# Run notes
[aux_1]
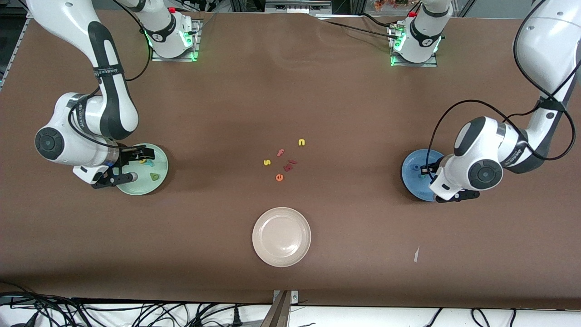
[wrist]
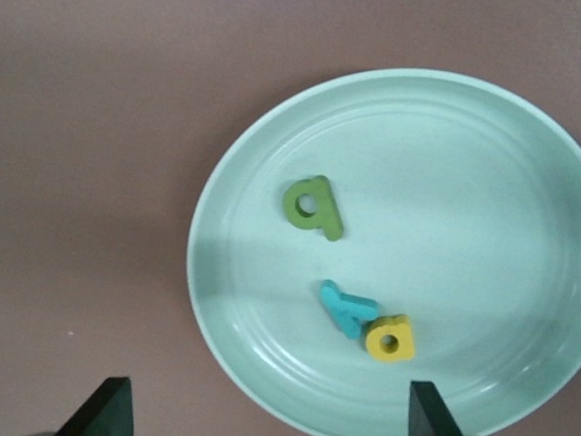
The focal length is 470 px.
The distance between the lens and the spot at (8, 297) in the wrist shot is 28 centimeters.
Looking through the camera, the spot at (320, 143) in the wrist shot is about 22 centimeters away.
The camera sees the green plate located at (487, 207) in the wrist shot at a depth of 22 centimeters.
